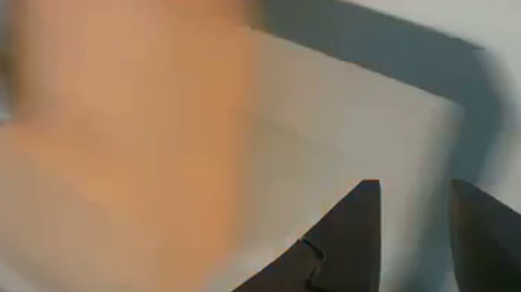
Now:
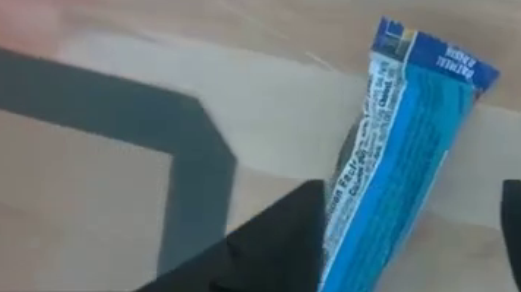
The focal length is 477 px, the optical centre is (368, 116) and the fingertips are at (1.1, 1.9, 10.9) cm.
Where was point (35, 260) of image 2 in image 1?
[320, 183]
